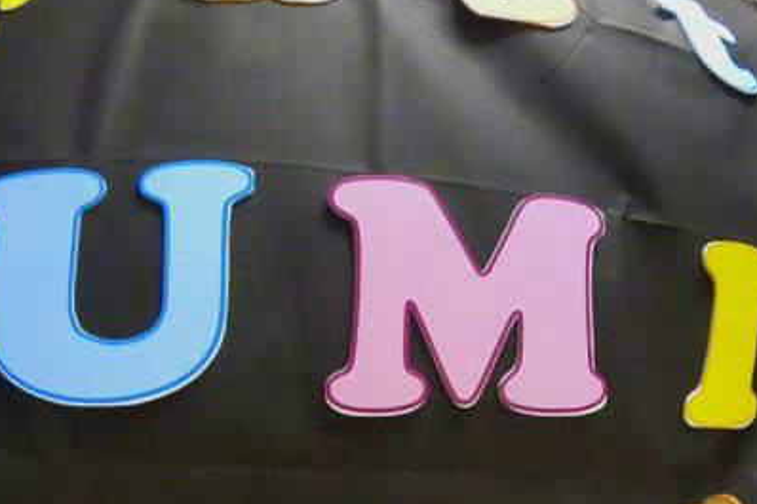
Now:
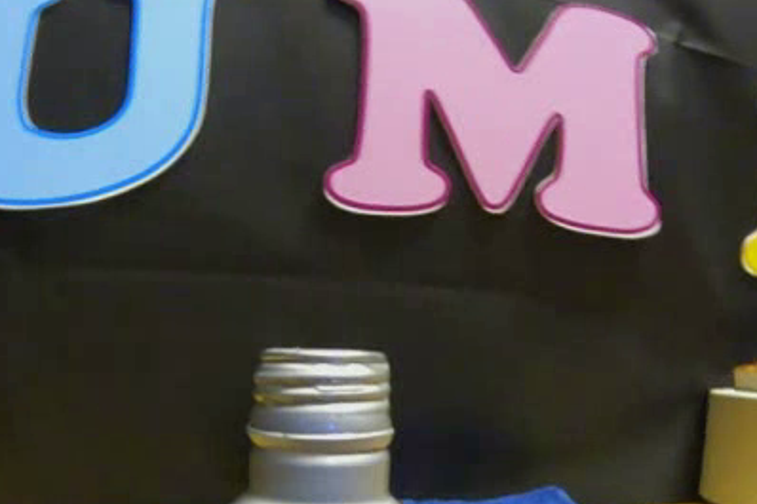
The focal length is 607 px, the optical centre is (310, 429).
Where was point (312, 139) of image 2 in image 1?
[314, 342]
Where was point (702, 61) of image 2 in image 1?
[648, 231]
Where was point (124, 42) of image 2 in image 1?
[158, 254]
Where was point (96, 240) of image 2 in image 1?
[137, 435]
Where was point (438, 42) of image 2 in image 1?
[417, 253]
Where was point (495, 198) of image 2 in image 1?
[465, 395]
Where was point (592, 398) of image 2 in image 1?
out of view
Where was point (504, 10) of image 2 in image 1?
[474, 210]
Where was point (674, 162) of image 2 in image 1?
[620, 335]
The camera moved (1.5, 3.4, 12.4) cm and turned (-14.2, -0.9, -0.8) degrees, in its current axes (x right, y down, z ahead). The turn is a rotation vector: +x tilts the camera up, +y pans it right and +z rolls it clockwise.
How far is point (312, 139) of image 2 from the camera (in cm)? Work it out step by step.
Same point in image 1: (314, 342)
Lens distortion: too large to triangulate
Depth by eye ~ 47.8 cm
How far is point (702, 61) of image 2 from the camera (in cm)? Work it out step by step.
Same point in image 1: (648, 231)
Lens distortion: too large to triangulate
Depth by eye ~ 47.2 cm
